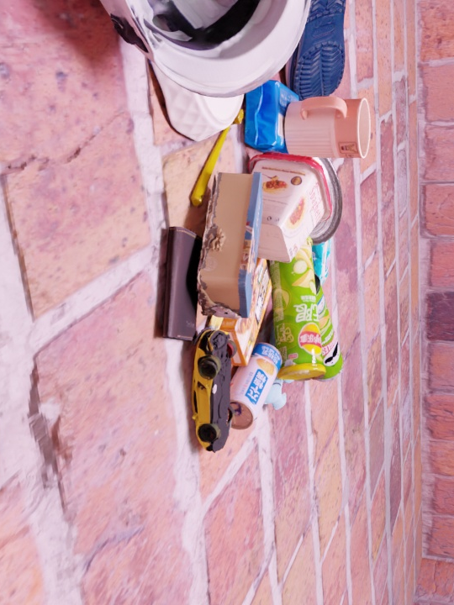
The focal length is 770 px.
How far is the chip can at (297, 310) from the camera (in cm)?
114.7
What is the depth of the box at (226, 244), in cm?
91.9
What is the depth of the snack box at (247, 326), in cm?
106.5
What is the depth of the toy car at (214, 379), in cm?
92.7
